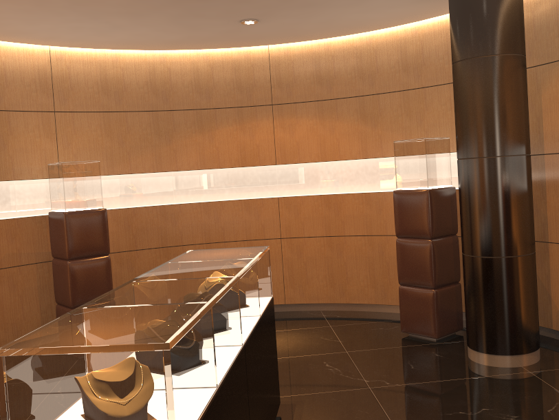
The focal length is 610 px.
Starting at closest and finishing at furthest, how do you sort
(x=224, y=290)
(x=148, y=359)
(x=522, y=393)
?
(x=148, y=359)
(x=224, y=290)
(x=522, y=393)

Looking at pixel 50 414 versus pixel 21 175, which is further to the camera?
pixel 21 175

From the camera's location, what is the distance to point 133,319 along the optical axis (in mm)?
2390

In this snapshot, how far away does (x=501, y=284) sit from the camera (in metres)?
5.07

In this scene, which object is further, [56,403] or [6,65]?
[6,65]

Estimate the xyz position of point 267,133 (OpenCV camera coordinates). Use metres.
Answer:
(-0.14, -0.95, 7.57)

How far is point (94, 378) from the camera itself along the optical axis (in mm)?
2043

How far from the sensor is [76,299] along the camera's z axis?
6.21 meters

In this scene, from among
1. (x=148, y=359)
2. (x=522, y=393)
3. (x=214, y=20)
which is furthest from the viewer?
(x=214, y=20)

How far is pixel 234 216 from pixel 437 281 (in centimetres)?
278

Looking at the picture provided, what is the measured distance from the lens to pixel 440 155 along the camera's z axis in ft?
19.8

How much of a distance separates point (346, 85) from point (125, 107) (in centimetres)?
266

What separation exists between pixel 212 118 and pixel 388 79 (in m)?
2.21

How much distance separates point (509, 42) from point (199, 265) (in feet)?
10.4

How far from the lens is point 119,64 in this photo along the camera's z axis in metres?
7.26

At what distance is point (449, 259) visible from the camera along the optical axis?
6.04m

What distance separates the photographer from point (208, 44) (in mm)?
7150

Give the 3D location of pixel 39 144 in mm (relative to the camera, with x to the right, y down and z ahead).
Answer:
(-2652, -720, 6793)

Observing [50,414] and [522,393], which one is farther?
[522,393]

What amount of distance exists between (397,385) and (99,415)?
3308mm

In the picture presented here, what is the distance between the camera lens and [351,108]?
7263 mm

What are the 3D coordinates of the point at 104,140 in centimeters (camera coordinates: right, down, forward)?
(-206, -82, 721)

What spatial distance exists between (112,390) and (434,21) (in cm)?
572
